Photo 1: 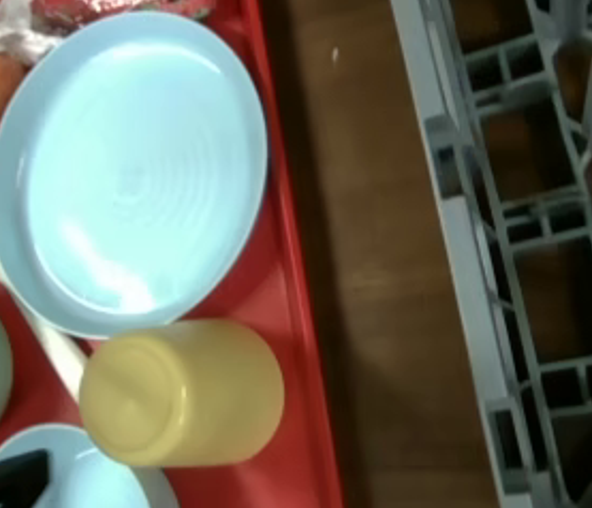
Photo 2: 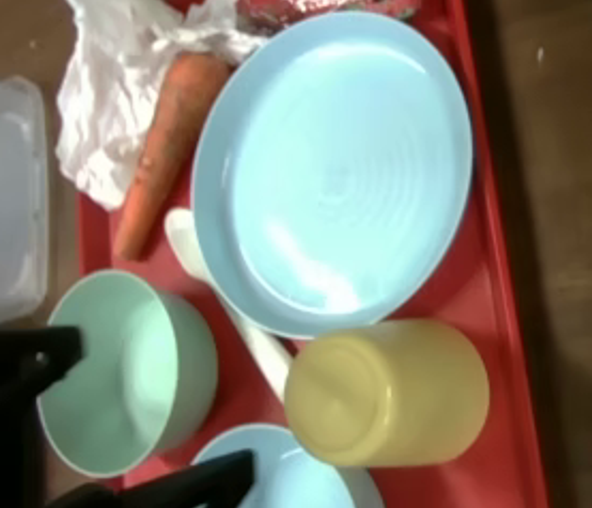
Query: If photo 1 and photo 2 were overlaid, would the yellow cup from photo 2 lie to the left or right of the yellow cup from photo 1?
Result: right
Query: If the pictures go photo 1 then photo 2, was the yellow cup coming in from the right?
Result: no
